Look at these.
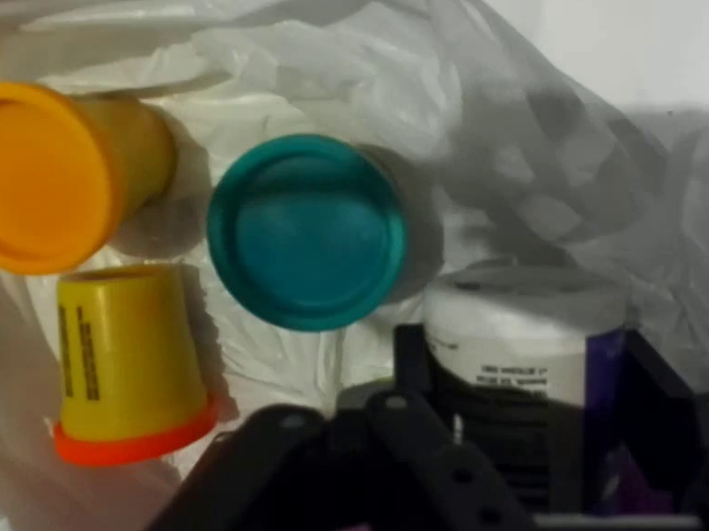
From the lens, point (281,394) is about 24.3 cm away.
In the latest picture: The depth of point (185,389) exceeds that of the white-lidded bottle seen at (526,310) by 8.2 cm.
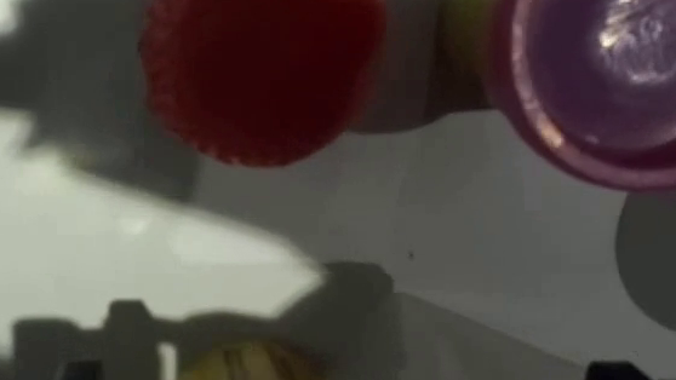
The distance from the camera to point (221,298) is 20.1 cm.
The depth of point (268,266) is 20.2 cm.
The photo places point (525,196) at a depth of 20.9 cm.
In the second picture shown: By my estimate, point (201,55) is 15.4 cm from the camera.
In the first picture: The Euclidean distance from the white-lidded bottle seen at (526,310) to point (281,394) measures 12.8 cm.
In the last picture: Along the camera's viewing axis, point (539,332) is 21.8 cm out.
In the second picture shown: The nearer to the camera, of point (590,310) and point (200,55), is point (200,55).
